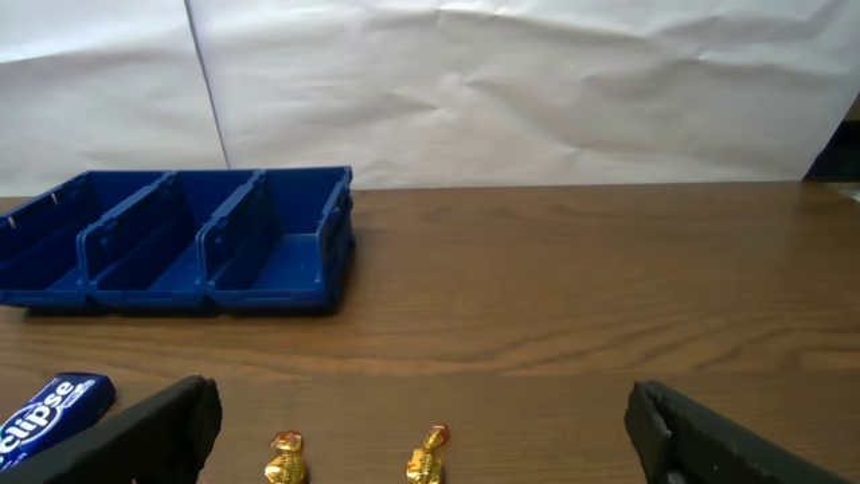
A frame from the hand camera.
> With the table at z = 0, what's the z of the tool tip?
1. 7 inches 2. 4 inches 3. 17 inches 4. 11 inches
1
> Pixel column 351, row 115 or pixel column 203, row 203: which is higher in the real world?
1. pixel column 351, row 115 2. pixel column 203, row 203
1
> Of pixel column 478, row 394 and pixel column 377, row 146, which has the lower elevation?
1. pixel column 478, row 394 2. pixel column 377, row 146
1
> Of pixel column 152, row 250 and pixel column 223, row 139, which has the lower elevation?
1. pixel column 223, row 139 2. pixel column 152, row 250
2
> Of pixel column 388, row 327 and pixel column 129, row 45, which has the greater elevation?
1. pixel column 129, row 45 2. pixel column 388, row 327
1
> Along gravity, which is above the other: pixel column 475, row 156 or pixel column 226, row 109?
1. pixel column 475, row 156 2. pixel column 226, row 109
2
